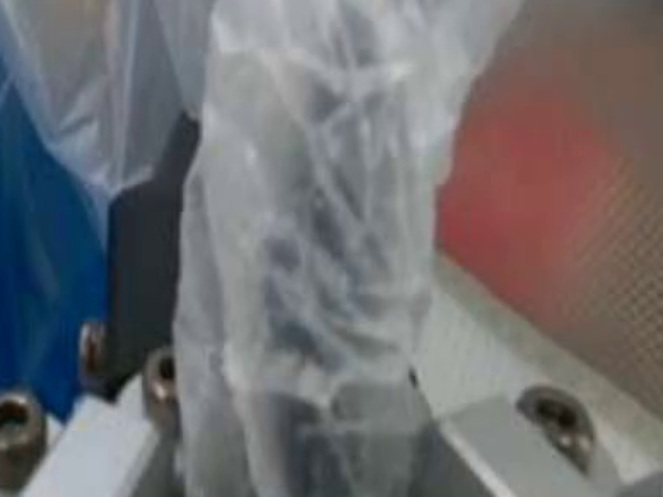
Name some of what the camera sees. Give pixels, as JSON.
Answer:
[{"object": "bin", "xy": [7, 239]}]

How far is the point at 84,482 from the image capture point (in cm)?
8.3

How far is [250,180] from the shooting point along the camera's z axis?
89 millimetres

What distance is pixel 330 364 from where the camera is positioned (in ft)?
0.301

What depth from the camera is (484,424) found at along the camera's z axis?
9.6cm

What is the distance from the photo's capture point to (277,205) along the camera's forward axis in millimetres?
89

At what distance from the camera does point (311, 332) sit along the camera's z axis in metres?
0.091

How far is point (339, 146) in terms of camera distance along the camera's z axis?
0.090 m

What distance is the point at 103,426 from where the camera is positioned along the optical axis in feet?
0.295
